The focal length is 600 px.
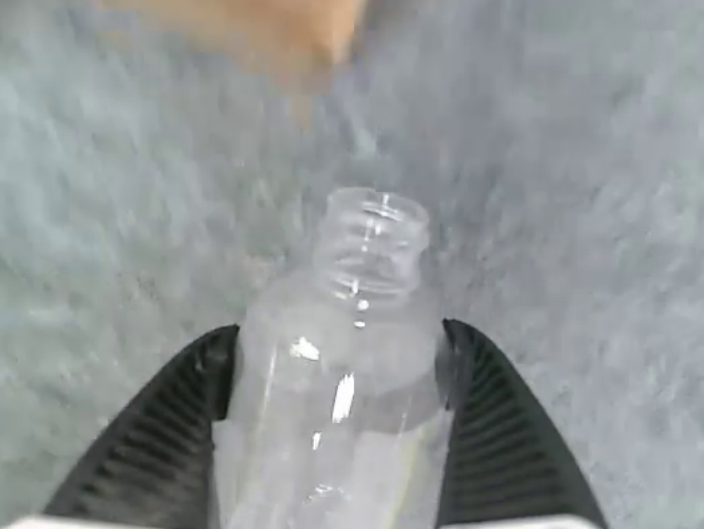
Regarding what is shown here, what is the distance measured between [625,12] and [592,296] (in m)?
0.100

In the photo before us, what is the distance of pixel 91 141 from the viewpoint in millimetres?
176

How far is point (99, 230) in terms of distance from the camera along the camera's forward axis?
0.182 meters

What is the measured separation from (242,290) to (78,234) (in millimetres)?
51

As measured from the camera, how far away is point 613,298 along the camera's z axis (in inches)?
8.88

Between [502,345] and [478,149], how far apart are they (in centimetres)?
7.2

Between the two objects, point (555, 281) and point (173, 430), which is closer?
point (173, 430)

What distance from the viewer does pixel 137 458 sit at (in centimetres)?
9.2

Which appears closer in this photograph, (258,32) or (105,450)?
(105,450)

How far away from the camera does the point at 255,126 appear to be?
0.607 feet

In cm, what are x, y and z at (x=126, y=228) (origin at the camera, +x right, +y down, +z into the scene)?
(-6.8, -1.1, 18.4)

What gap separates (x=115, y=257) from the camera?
185 mm

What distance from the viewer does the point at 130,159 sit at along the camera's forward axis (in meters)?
0.180

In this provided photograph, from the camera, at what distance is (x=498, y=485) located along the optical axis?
0.090 meters

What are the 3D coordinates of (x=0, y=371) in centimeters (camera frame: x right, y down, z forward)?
(-10.4, 3.2, 18.4)

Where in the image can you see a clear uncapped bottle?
[341,379]

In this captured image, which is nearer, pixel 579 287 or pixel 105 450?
pixel 105 450

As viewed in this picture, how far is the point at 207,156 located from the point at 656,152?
15.8 centimetres
